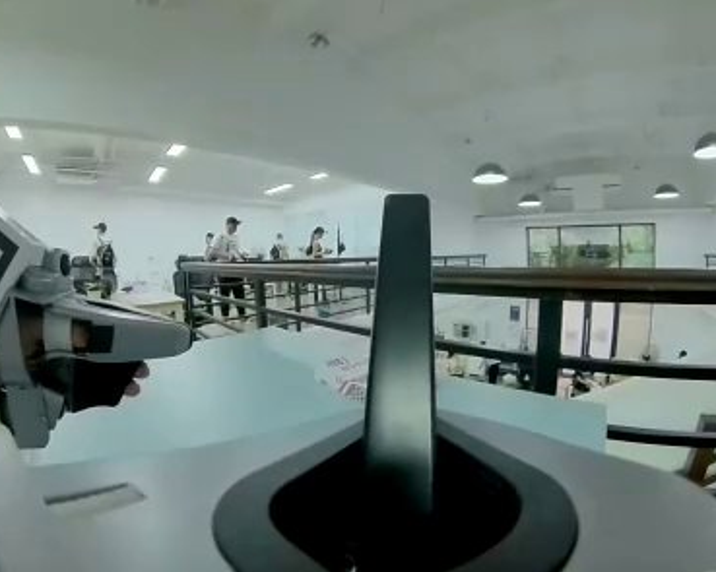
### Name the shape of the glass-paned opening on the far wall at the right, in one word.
Rectangular

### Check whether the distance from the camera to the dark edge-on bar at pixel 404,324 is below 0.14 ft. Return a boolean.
False

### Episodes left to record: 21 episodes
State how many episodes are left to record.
There are 21 episodes left to record.

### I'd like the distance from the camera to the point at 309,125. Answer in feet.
10.2

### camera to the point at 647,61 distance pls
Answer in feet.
6.0

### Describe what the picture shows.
A wide-angle view from a gripper-mounted camera shows a dark upright finger in front, a gloved hand in a grey device at the left, a pale tabletop, and a railing with people standing beyond it in a bright white room.

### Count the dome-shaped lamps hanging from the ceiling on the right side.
There are four dome-shaped lamps hanging on the right side.

